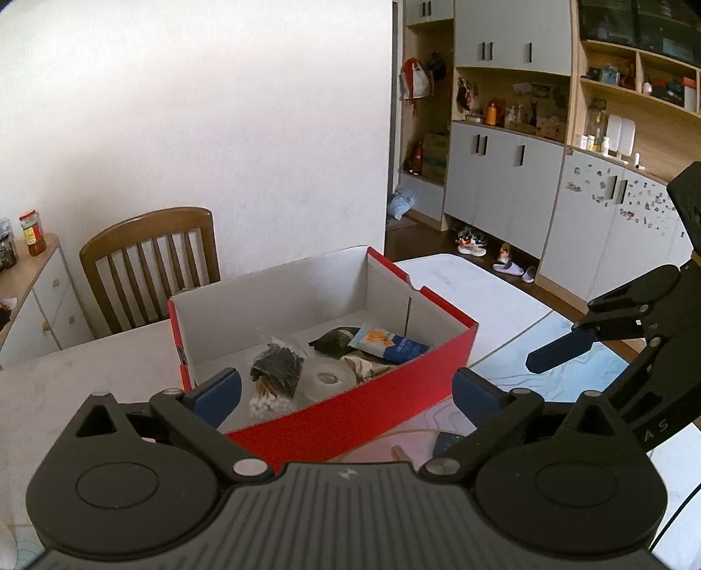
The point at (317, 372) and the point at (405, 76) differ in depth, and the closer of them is the point at (317, 372).
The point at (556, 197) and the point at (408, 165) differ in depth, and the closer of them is the point at (556, 197).
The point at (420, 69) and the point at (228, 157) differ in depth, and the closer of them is the point at (228, 157).
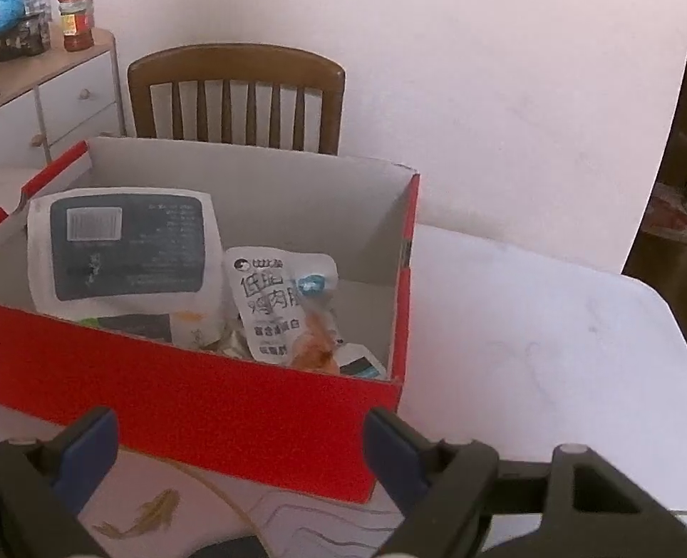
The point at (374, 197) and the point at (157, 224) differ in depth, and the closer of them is the point at (157, 224).
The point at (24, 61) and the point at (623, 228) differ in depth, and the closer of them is the point at (24, 61).
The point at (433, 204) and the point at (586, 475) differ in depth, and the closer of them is the point at (586, 475).
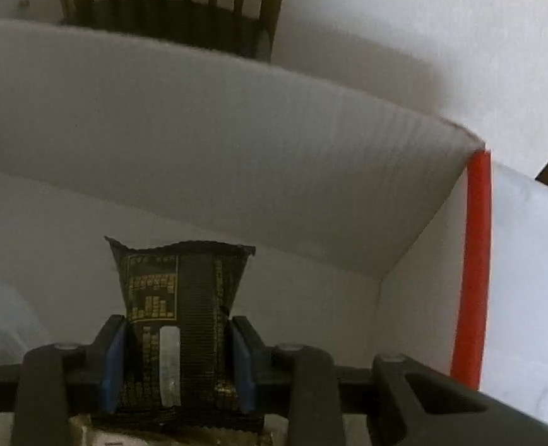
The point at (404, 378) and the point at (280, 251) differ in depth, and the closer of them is the point at (404, 378).
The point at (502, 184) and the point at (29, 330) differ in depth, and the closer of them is the point at (29, 330).
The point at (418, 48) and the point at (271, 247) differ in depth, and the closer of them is the point at (271, 247).
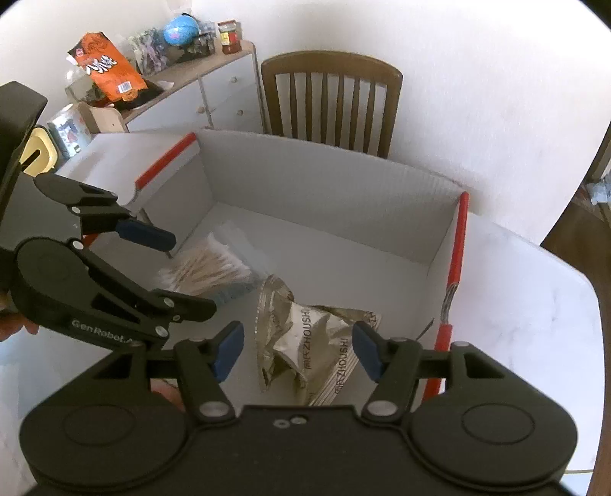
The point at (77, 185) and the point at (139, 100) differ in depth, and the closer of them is the point at (77, 185).
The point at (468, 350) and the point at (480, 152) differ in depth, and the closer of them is the point at (468, 350).
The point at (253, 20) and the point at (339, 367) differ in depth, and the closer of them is the point at (339, 367).
